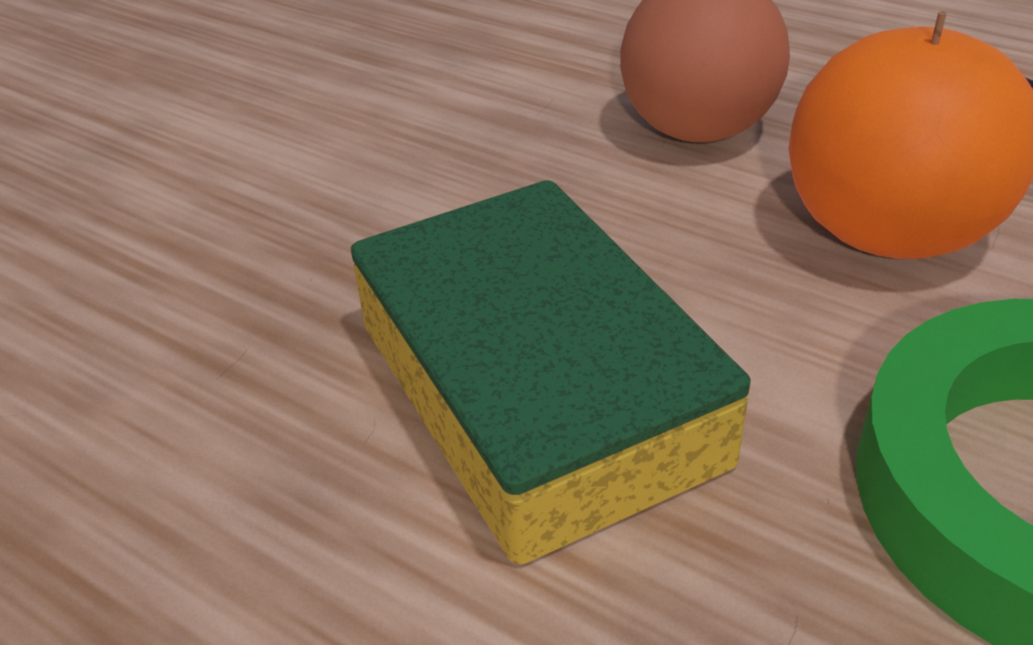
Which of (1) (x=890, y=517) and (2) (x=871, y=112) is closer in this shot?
(1) (x=890, y=517)

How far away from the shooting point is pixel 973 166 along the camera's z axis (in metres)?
0.31

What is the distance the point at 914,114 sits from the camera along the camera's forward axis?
0.31 metres

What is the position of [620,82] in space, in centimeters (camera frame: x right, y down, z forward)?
(4.7, -10.9, 46.6)

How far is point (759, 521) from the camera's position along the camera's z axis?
10.97 inches

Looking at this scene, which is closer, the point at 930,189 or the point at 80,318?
the point at 930,189

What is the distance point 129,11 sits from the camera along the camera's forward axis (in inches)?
21.52

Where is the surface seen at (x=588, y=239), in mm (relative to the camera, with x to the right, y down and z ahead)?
(22, -26, 319)

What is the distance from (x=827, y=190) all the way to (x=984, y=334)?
7.0 centimetres

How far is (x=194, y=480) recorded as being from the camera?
0.978ft

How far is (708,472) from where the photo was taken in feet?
0.94

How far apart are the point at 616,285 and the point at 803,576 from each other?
96mm

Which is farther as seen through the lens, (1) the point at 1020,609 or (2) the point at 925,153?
(2) the point at 925,153

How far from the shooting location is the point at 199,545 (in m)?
0.28

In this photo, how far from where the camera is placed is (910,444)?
0.27 m

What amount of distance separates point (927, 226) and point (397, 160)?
20.9cm

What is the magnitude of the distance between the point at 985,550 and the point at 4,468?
0.27 meters
